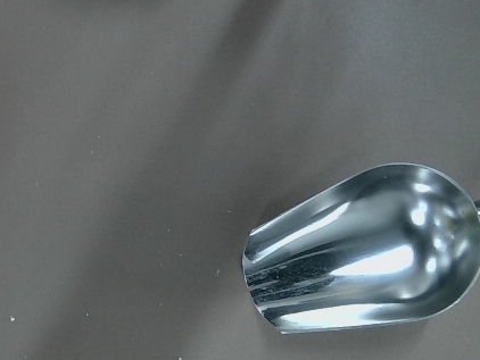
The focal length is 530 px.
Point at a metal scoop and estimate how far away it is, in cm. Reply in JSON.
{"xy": [382, 249], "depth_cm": 33.3}
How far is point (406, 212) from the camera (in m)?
0.33
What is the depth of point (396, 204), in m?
0.33
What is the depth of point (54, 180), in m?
0.37
